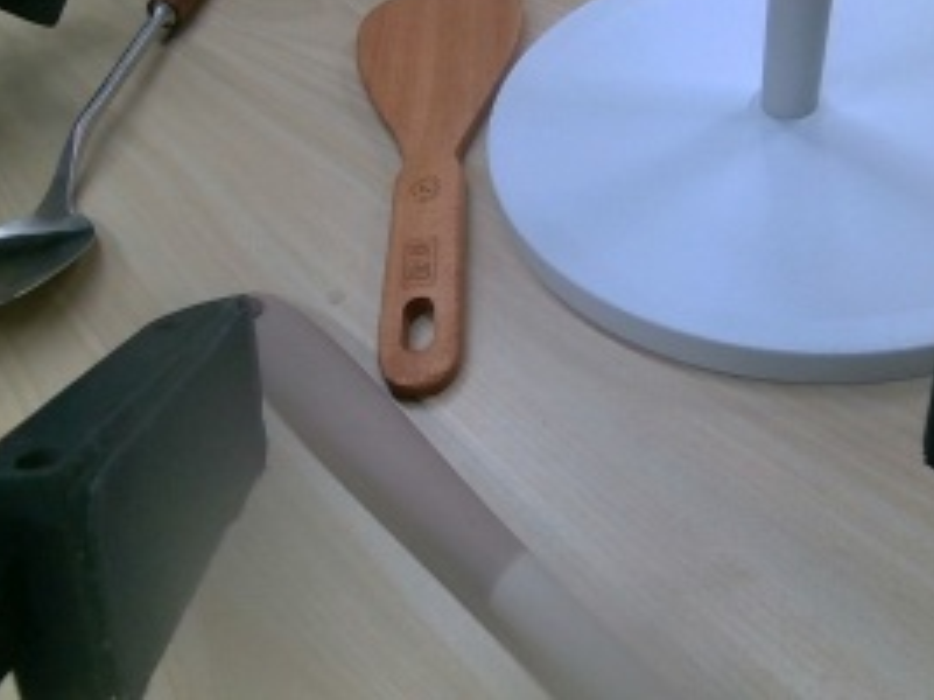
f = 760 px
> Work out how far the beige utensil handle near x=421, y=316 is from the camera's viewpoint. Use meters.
Roughly 0.228 m.
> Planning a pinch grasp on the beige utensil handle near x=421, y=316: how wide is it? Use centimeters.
Roughly 2.4 cm.
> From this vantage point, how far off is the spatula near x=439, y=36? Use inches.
Roughly 12.7 in.
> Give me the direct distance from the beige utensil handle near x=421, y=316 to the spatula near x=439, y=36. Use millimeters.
Roughly 149 mm.
